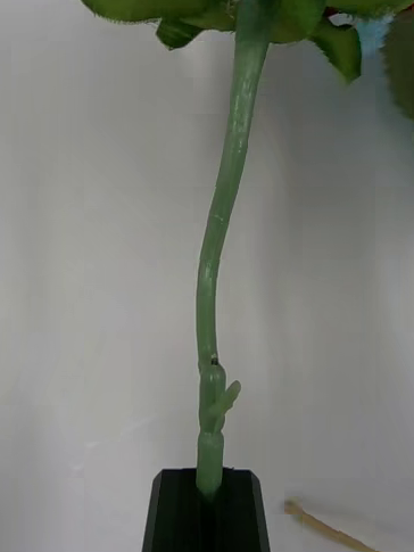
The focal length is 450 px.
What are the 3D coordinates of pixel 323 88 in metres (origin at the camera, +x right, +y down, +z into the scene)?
(0.050, -0.081, 0.188)

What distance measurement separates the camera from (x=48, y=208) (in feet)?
0.58

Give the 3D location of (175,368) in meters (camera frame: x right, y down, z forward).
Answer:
(-0.013, 0.039, 0.191)

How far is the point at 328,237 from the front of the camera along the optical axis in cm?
19.4

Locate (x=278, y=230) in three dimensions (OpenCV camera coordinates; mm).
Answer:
(30, -20, 191)

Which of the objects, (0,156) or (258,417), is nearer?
(0,156)

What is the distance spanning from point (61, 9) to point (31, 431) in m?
0.17

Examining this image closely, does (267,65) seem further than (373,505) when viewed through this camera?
No

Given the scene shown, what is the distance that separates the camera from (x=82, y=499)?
191mm

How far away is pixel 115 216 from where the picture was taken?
182 millimetres

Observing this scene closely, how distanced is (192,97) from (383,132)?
0.09 m

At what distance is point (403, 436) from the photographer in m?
0.21

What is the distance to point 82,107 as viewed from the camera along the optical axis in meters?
0.18

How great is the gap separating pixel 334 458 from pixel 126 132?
0.556 ft

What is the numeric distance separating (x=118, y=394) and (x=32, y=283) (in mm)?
58

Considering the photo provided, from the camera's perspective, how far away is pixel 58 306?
0.18 m

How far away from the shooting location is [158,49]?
0.18 metres

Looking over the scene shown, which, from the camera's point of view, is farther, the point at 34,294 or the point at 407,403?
the point at 407,403

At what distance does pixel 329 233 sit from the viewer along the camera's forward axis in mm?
194

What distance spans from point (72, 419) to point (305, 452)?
103 millimetres

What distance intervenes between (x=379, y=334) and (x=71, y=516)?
0.15 metres
